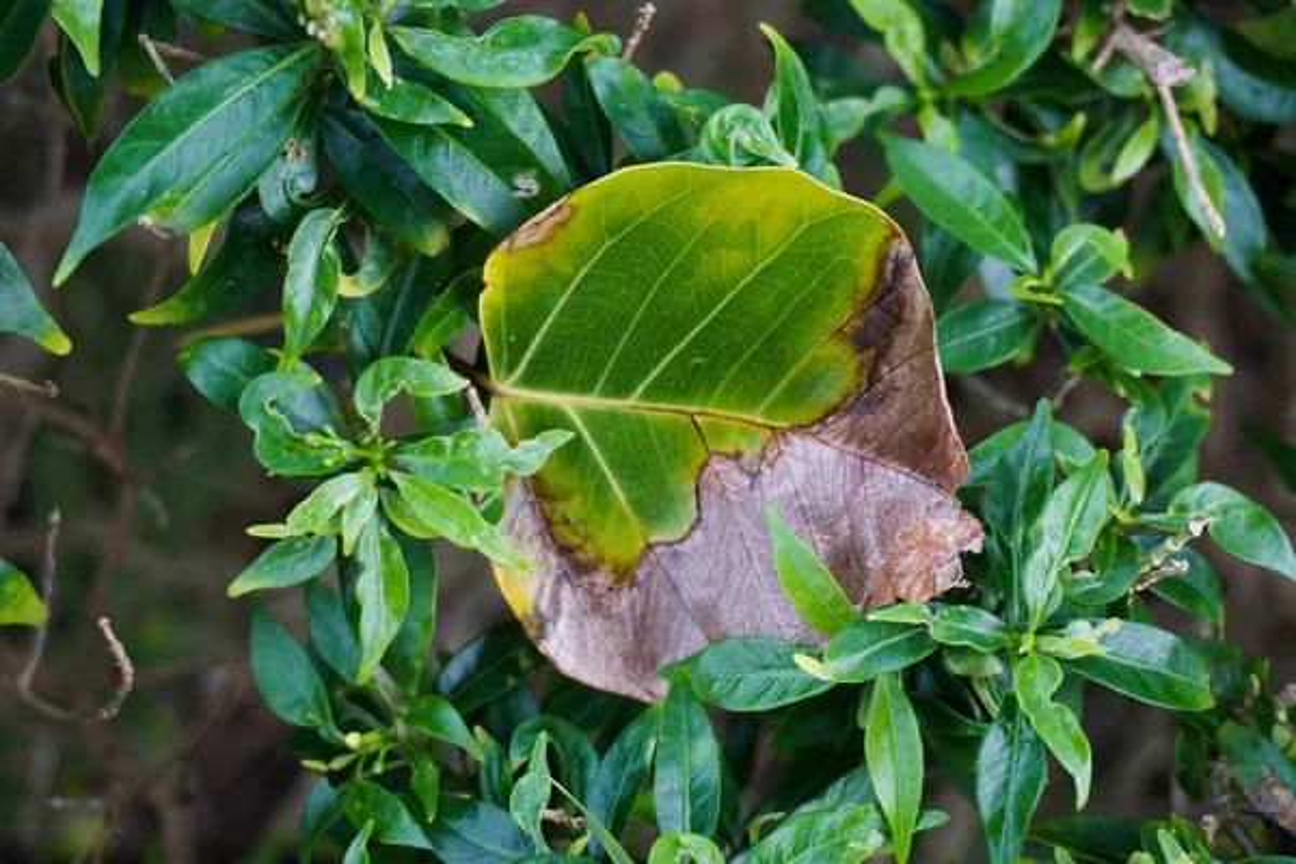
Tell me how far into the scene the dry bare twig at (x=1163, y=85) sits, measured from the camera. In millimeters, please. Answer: Approximately 513 millimeters
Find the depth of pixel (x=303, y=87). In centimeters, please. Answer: Approximately 44 centimeters
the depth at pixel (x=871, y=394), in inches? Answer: Approximately 18 inches
